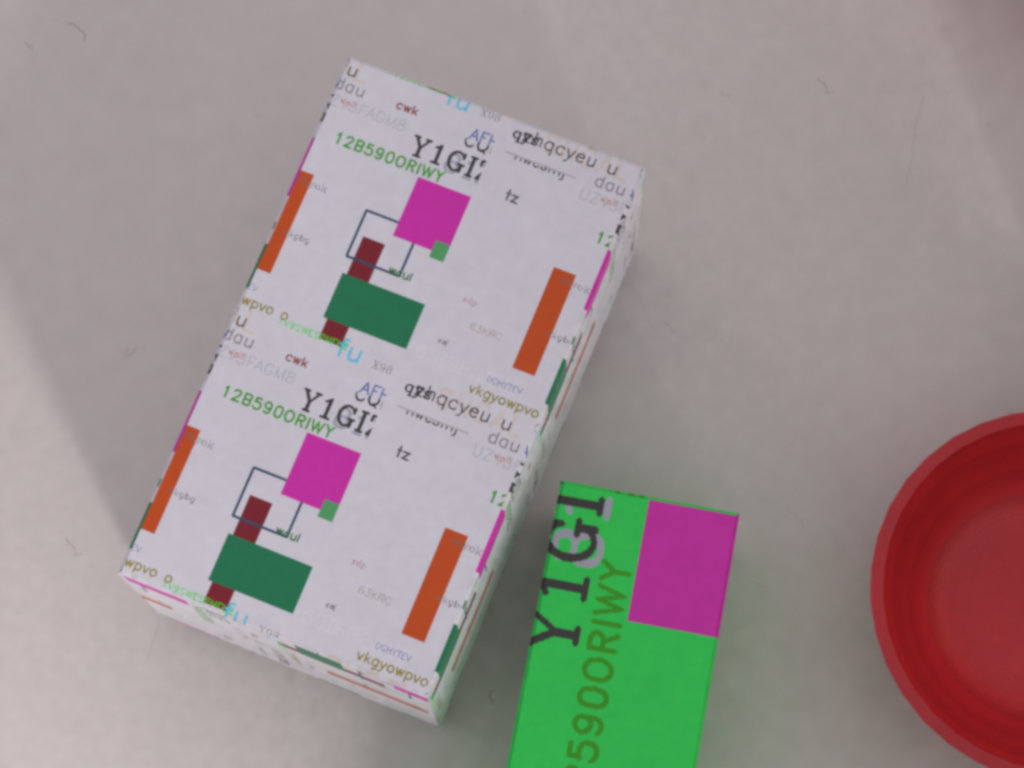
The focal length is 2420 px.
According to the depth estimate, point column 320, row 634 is 52.1 cm from the camera.
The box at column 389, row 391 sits 53.4 cm from the camera.
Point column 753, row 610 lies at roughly 58.3 cm from the camera.
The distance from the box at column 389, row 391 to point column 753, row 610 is 11.2 cm.
